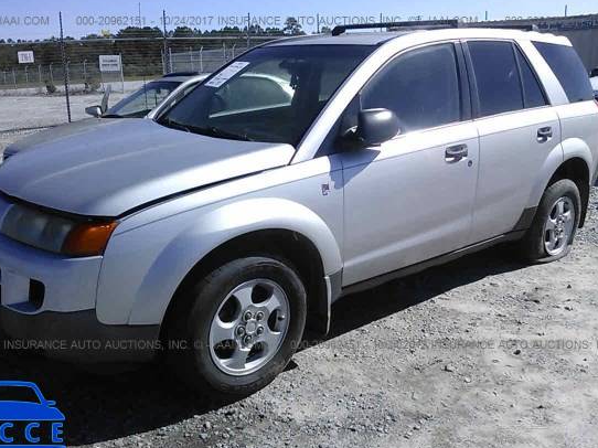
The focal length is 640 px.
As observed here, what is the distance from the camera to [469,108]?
4.44 metres

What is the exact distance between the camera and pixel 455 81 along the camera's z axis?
439 cm

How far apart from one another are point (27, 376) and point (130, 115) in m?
4.40

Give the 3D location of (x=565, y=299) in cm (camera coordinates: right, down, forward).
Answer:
(196, 55, 477)

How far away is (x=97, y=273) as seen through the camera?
2.82m

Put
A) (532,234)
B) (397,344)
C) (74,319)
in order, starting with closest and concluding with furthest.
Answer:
(74,319), (397,344), (532,234)

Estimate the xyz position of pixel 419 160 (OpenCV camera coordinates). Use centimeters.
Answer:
(75, -39, 400)

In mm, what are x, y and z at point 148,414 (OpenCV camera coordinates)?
(-774, 978, 3294)

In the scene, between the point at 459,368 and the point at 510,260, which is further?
the point at 510,260

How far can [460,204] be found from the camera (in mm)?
4333

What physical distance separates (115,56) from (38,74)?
2577cm

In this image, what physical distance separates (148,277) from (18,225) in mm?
743

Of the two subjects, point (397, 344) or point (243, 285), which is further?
point (397, 344)

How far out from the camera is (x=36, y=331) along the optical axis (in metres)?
2.89

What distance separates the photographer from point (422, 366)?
3.81 m

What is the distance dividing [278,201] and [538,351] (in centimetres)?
194

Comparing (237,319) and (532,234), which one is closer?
(237,319)

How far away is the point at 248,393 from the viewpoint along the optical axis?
11.2ft

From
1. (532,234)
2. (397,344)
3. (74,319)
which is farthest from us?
(532,234)

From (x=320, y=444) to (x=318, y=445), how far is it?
0.01 metres

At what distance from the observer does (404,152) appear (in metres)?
3.93

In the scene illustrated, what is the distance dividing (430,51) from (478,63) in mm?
497

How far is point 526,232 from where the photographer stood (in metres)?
5.23
